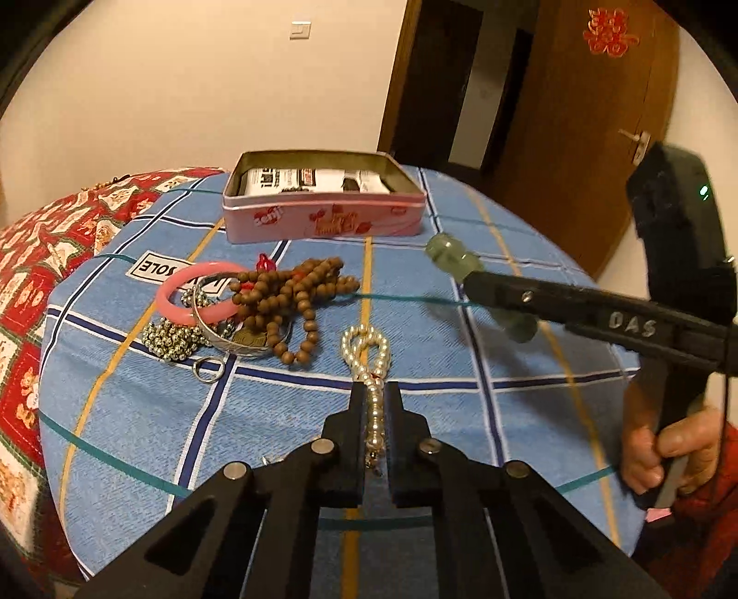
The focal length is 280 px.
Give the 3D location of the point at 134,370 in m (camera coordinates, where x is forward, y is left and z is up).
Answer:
(0.125, 0.143, -0.032)

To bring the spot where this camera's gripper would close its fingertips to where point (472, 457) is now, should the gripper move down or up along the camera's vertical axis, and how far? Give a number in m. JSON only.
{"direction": "down", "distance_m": 0.039}

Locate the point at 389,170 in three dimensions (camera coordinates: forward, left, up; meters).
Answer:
(0.343, -0.024, 0.197)

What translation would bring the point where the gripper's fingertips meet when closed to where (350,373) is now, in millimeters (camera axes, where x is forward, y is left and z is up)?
(30, 12, 3)

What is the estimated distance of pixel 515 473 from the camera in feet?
0.205

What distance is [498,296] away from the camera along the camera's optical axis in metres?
0.140

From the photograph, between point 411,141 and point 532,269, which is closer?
point 532,269

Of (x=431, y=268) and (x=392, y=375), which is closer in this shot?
(x=392, y=375)

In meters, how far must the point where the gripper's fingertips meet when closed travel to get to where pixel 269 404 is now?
0.055

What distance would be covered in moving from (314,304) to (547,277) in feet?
0.819

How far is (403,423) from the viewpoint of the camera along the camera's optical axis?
9.1 cm

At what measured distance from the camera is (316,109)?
1030mm

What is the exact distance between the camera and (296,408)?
13.9 cm

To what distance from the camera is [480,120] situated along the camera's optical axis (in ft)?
7.839

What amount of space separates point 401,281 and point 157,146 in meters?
1.562

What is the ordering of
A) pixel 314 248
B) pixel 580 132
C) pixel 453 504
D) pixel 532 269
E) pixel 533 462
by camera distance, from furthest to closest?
pixel 580 132 > pixel 532 269 > pixel 314 248 > pixel 533 462 > pixel 453 504

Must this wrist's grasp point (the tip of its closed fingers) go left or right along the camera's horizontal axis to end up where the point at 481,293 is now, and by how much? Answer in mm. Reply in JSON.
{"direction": "right", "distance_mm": 60}

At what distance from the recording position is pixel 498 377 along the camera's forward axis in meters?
0.172

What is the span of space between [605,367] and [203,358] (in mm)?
317

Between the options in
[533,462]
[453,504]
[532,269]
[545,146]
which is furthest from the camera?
[545,146]

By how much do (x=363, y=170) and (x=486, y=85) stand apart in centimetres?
309.4

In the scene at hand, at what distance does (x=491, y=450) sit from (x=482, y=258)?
8.00 inches

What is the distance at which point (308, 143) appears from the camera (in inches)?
45.30

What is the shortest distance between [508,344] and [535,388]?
4.0cm

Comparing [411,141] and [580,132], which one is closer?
[580,132]

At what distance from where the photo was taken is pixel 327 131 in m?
1.119

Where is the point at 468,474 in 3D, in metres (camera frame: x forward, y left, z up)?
(0.065, -0.026, -0.042)
